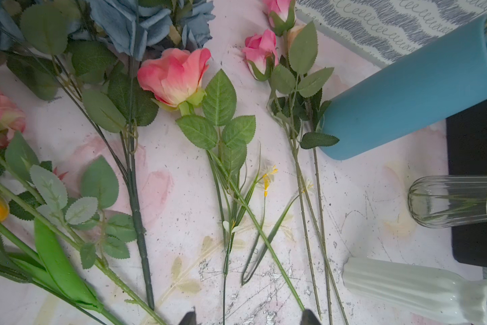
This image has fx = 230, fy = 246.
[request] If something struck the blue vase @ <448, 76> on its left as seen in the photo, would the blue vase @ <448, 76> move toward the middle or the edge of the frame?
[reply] the edge
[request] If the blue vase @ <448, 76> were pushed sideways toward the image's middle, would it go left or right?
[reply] left
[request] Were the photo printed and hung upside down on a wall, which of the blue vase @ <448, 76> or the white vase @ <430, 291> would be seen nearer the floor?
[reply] the blue vase
